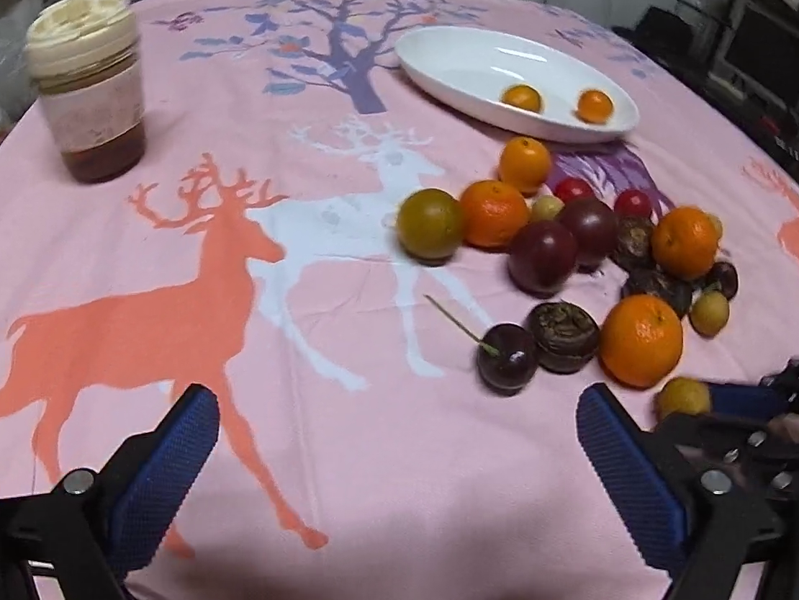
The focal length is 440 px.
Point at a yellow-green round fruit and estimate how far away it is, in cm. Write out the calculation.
Pixel: (428, 226)
Edges: (429, 189), (429, 261)
Apparent size = 261 - 189 = 72 px
Actual size: about 3.8 cm
Depth = focal length * actual size / apparent size = 440 * 3.8 / 72 = 23.2 cm
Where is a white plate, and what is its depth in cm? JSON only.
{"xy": [464, 67], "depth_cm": 44.4}
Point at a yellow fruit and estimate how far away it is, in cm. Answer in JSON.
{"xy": [684, 395], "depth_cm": 16.6}
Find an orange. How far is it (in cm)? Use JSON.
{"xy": [640, 343], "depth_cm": 18.0}
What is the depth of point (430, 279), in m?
0.232
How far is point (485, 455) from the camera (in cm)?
16.6
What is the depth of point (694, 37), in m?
1.195
